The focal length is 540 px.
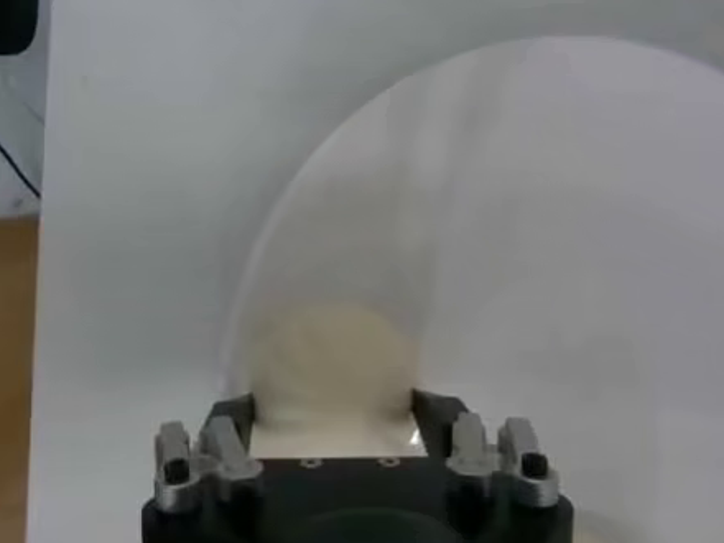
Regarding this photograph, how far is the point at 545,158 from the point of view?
0.273 meters

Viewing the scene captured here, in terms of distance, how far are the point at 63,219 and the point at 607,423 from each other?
0.284 m

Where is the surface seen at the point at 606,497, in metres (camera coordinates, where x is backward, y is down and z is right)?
(-0.279, 0.113, 0.121)

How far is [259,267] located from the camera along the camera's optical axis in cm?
25.6

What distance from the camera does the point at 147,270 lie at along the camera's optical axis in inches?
9.87

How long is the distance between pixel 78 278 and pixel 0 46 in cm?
65.1

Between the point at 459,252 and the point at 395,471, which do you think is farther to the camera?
the point at 459,252

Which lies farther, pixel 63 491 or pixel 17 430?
pixel 17 430

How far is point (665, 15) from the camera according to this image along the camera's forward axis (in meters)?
0.285

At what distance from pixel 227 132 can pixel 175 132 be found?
25 millimetres

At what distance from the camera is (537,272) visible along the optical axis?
0.274m

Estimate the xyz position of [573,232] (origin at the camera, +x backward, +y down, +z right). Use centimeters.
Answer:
(-27.6, -1.9, 10.3)

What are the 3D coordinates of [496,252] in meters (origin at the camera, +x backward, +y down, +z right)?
(-0.271, -0.009, 0.064)

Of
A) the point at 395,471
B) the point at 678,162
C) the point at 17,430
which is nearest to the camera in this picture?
the point at 395,471

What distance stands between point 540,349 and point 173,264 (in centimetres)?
18.3

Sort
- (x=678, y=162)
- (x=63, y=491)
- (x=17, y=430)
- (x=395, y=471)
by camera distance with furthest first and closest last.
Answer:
(x=17, y=430), (x=678, y=162), (x=63, y=491), (x=395, y=471)

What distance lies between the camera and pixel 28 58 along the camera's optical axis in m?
0.714

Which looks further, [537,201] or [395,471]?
[537,201]

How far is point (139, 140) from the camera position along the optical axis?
251 mm

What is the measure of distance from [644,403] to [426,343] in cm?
11.5

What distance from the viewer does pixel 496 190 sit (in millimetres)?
271

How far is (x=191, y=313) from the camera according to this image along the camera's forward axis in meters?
0.253

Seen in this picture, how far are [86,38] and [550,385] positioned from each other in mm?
280
